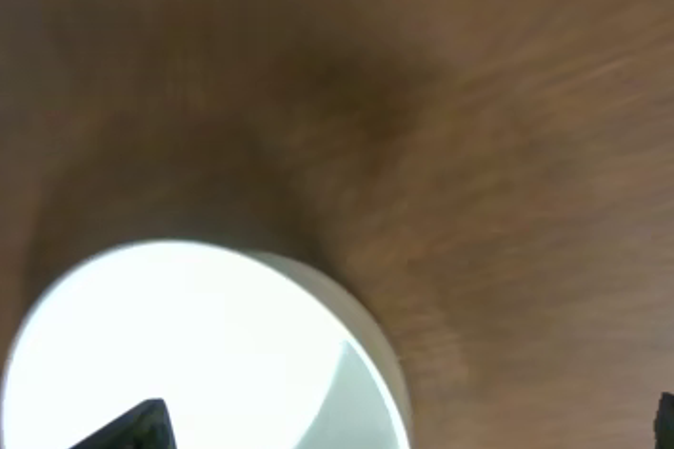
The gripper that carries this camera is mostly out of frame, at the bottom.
what is distance of the white bowl at column 214, row 330 to the camera
Answer:
20.4 centimeters
If the gripper were to line up with the white bowl at column 214, row 330, would it shift left or right?
Answer:
left
